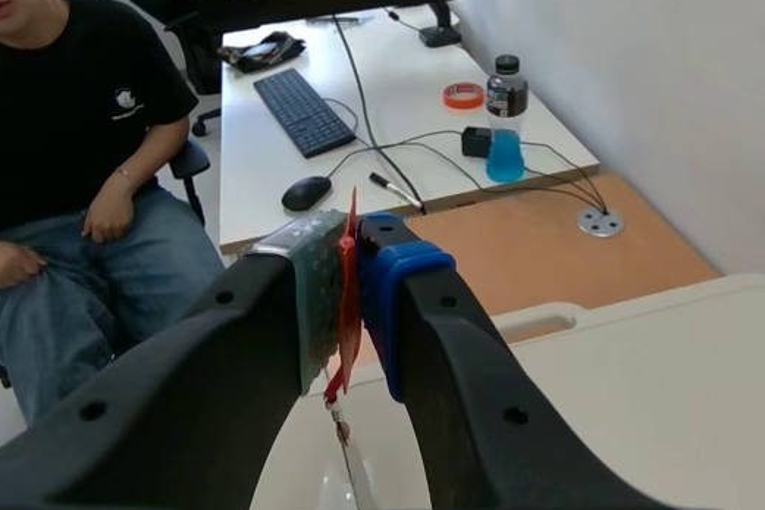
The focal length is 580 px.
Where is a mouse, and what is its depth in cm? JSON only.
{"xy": [307, 191], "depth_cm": 101.5}
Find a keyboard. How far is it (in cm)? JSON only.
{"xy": [314, 128], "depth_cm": 120.7}
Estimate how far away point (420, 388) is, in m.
0.09
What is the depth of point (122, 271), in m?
1.21
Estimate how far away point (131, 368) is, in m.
0.07
